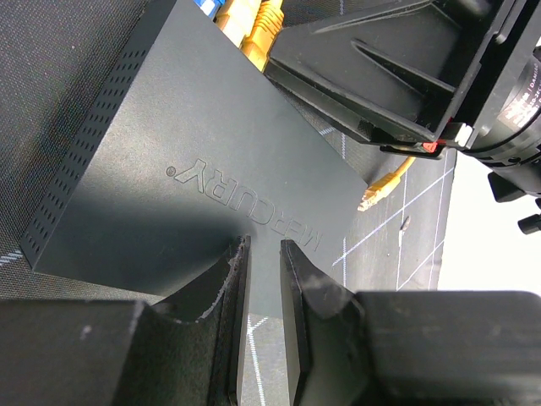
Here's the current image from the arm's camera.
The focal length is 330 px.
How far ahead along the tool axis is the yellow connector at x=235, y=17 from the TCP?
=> 5.9 centimeters
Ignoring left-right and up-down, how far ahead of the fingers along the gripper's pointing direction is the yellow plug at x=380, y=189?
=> 9.7 centimeters
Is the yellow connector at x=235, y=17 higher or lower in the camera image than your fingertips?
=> higher
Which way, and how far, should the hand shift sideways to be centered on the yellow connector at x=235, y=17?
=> 1.0 centimeters to the left
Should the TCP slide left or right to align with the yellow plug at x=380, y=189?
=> right
